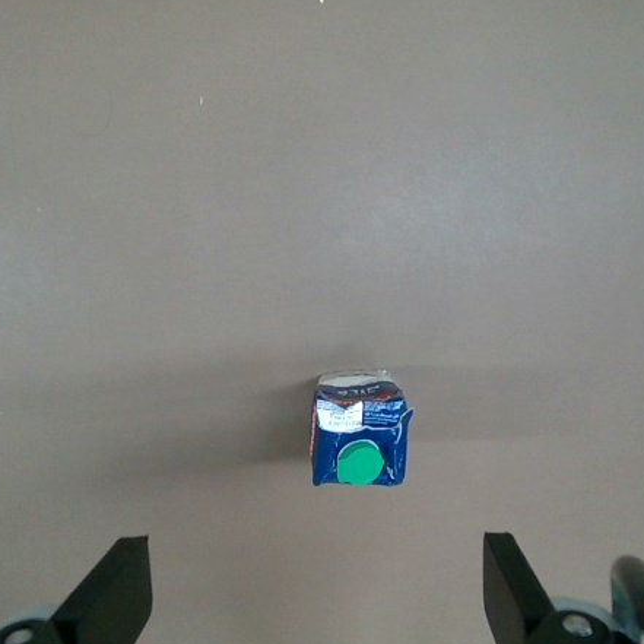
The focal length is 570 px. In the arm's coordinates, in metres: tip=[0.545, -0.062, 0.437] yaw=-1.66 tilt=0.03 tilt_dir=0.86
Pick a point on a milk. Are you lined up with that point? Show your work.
Milk: pixel (361, 447)
Spot straight below the gripper: (350, 353)
Offset right in the picture ≈ 0.012 m
Offset up in the picture ≈ -0.042 m
Picture right, in the arm's axes = (cos(yaw), sin(yaw)) = (cos(-1.66), sin(-1.66)) = (-0.089, -0.996)
Picture up, in the arm's axes = (-sin(yaw), cos(yaw)) = (0.996, -0.089)
Move = offset right × picture right + offset up × picture up = 0.012 × (-0.089, -0.996) + (-0.042) × (0.996, -0.089) = (-0.043, -0.008) m
New position = tip + move = (0.545, -0.062) + (-0.043, -0.008) = (0.502, -0.070) m
Distance to move = √((-0.043)² + (-0.008)²) = 0.044 m
Lined up (within 0.02 m)? 0.044 ≥ 0.02, so no
